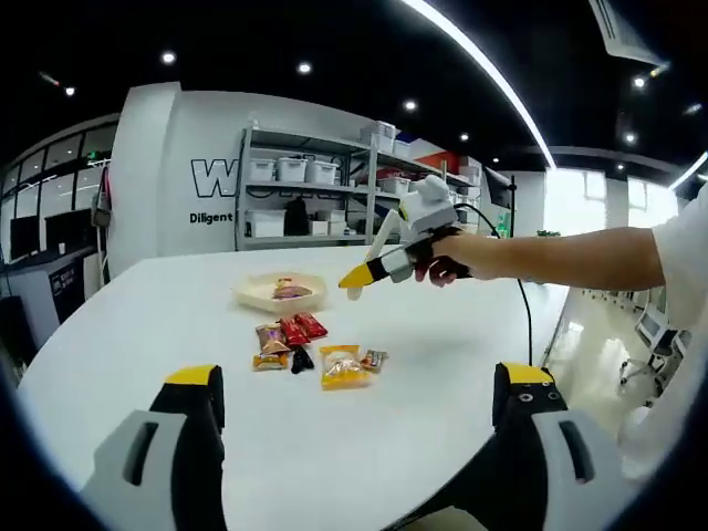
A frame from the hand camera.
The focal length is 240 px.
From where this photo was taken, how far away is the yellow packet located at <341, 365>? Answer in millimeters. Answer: Roughly 258mm.
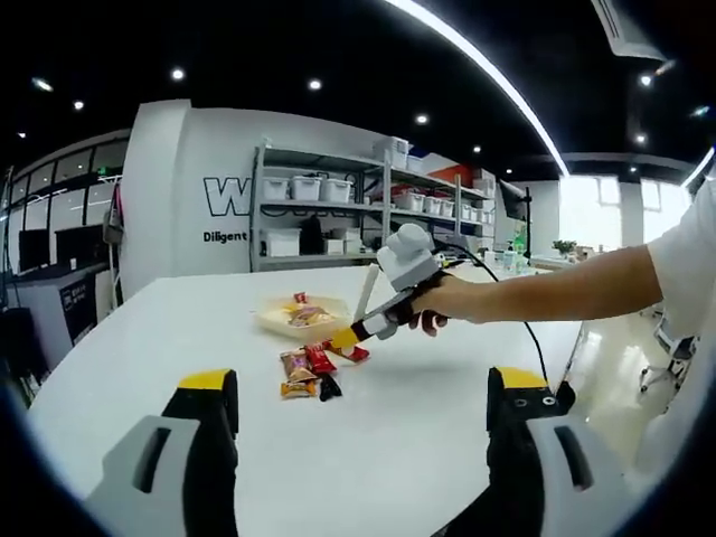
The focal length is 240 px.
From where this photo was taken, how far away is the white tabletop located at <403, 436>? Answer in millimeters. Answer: Roughly 198mm.
